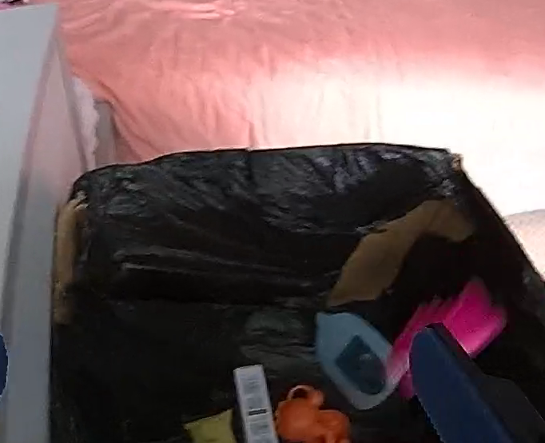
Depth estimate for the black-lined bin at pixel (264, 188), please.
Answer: About 38.2 cm from the camera.
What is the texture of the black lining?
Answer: Shiny and wrinkled
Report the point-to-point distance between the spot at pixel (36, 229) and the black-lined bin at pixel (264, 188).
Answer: Looks like 18.3 cm.
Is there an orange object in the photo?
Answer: Yes, there is an orange object near the bottom.
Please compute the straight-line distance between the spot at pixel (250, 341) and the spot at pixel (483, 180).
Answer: About 80.4 cm.
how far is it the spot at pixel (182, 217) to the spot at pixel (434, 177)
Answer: 20.3 cm or so.
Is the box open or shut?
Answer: Open at the top
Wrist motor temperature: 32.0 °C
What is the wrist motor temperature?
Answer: The wrist motor temperature is 32.0 °C.
